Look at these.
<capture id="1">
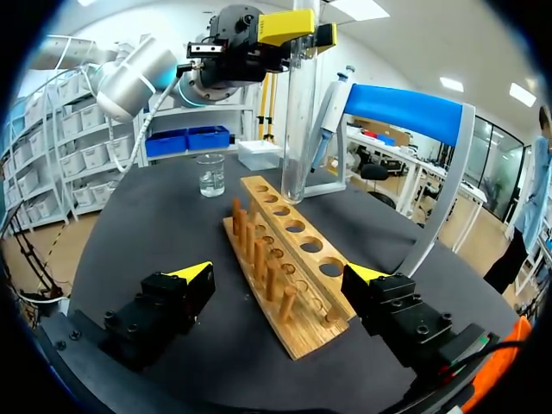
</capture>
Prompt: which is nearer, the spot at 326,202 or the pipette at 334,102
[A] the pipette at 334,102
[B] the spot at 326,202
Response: [A] the pipette at 334,102

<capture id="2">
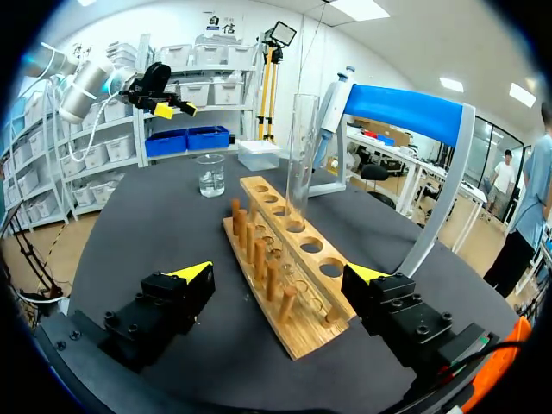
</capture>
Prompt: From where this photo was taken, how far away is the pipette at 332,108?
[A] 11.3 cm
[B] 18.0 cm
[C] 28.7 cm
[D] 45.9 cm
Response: [C] 28.7 cm

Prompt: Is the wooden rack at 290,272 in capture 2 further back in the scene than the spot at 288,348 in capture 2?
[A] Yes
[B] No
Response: [A] Yes

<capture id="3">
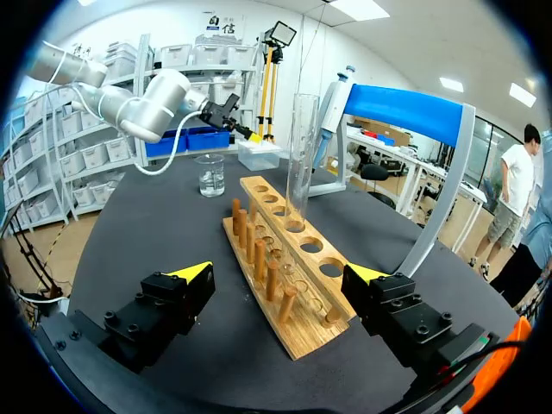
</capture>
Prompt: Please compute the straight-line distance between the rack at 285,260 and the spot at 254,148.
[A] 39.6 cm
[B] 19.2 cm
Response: [A] 39.6 cm

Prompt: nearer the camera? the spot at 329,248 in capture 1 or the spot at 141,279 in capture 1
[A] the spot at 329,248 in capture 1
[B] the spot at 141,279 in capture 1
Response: [A] the spot at 329,248 in capture 1

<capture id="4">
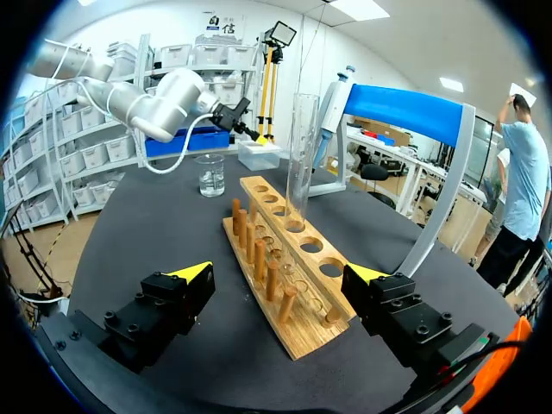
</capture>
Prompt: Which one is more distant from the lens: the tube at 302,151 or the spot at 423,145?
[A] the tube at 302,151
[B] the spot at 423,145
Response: [B] the spot at 423,145

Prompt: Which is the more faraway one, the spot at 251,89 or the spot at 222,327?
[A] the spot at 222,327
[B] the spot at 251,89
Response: [B] the spot at 251,89

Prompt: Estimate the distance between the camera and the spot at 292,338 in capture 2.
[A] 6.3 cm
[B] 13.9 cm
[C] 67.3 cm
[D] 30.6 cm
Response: [B] 13.9 cm

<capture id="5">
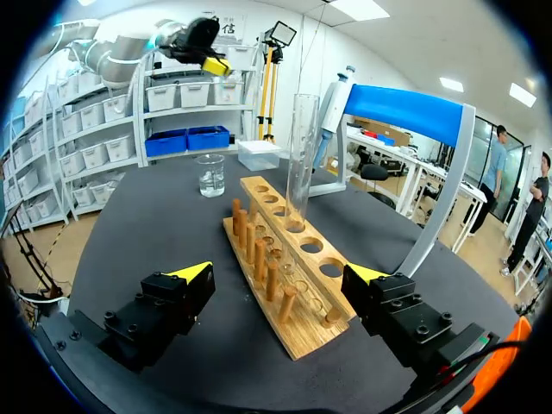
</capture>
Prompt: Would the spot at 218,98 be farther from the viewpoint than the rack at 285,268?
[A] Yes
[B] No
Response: [A] Yes

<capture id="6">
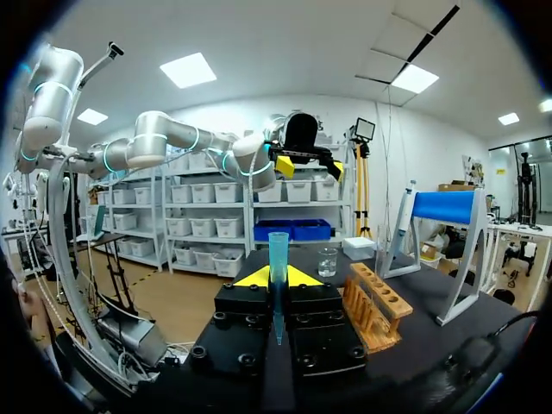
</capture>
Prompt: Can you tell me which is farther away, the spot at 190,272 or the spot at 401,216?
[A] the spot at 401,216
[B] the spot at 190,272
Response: [B] the spot at 190,272

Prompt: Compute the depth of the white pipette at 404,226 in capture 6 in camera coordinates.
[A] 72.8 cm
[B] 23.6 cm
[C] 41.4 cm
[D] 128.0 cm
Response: [C] 41.4 cm

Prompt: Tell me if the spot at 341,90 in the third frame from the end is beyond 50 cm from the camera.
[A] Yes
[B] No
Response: [B] No

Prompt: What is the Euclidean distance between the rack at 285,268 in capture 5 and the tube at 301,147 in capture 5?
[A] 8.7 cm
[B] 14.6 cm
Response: [B] 14.6 cm

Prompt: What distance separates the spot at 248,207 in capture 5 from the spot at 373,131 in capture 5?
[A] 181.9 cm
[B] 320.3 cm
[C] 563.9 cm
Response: [B] 320.3 cm

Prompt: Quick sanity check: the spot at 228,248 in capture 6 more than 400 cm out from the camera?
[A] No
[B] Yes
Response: [A] No

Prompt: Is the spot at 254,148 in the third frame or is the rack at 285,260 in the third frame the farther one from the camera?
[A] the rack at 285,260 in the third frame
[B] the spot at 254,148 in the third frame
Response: [B] the spot at 254,148 in the third frame

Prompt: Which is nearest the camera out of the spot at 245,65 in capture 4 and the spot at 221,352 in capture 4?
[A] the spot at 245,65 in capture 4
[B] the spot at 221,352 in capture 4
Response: [B] the spot at 221,352 in capture 4

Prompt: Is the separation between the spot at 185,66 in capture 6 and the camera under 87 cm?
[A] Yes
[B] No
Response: [B] No

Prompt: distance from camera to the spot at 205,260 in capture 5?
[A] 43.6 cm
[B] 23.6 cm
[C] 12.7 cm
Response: [B] 23.6 cm

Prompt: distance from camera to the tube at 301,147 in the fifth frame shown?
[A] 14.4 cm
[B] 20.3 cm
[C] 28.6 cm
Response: [A] 14.4 cm

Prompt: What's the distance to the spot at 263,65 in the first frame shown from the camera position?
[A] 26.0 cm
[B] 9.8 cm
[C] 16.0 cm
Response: [C] 16.0 cm

